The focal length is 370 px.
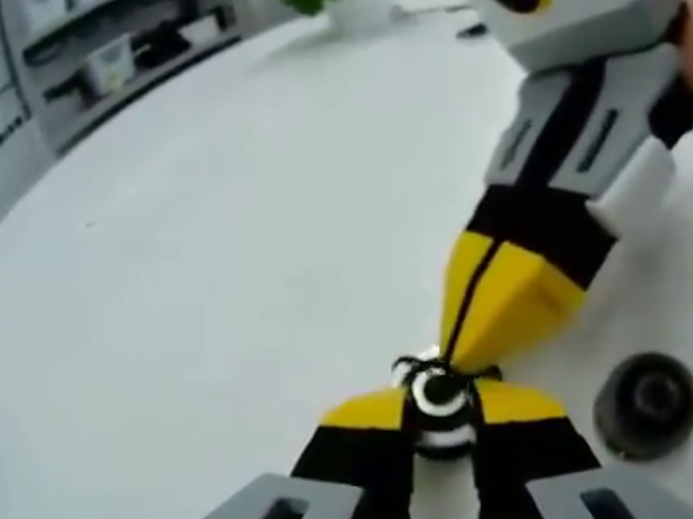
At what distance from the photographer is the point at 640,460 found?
9.0 centimetres

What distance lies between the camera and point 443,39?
516 mm

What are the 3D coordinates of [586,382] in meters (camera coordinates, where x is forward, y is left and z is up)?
(0.120, -0.093, -0.054)

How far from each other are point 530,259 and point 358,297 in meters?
0.105

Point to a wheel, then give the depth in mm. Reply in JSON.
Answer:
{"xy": [440, 396], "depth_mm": 125}

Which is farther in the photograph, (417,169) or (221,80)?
(221,80)

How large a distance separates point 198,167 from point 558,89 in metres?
0.348

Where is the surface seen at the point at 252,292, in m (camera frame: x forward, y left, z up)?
(0.211, 0.055, -0.020)

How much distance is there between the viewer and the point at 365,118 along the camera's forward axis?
337 millimetres

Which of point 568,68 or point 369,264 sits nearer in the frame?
point 568,68

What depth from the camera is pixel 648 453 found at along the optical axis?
8.3cm

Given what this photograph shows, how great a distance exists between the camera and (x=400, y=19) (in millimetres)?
719

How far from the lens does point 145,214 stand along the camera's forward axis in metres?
0.325

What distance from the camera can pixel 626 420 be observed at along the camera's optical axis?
8.9cm

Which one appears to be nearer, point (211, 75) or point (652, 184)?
point (652, 184)

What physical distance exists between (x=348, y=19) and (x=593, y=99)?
702mm

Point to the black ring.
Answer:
(417, 367)

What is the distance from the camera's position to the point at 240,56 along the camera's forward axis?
83.7cm

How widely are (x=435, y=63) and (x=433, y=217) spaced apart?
32.0 cm
